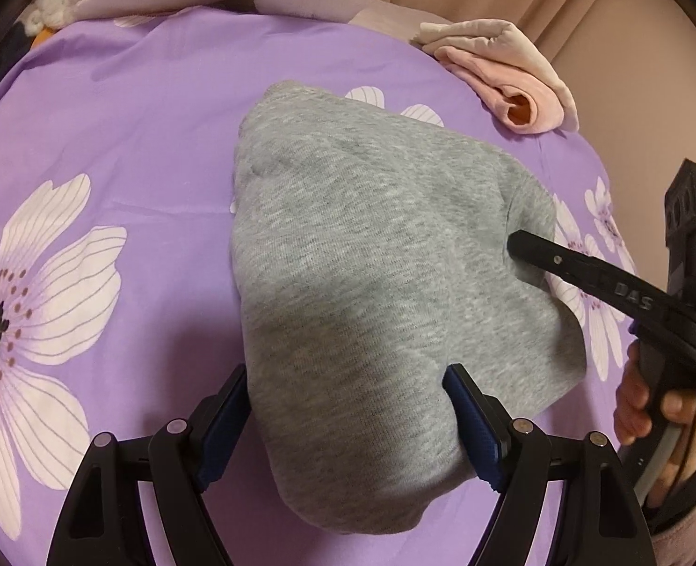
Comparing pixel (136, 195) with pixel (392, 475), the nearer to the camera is pixel (392, 475).
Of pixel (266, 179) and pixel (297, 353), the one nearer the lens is pixel (297, 353).
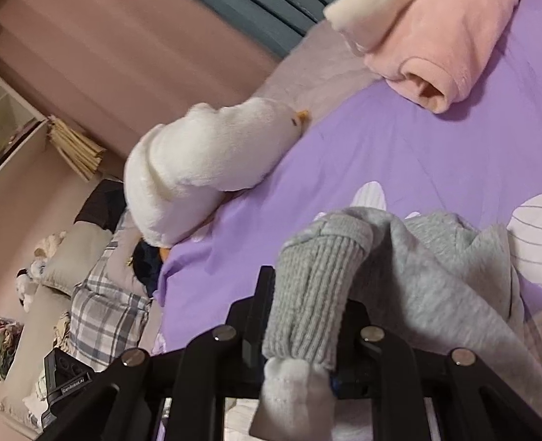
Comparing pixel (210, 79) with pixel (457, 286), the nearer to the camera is pixel (457, 286).
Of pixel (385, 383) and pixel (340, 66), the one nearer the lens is pixel (385, 383).
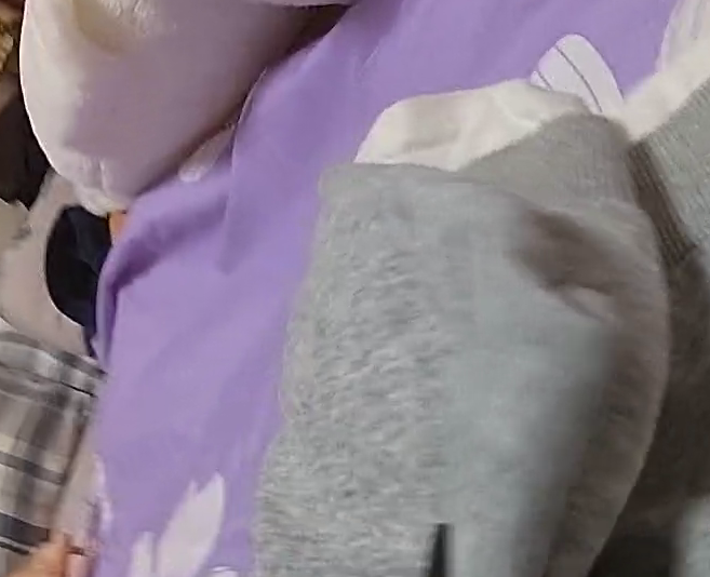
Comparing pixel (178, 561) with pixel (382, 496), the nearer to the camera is pixel (382, 496).
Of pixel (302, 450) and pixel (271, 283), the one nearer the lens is pixel (302, 450).
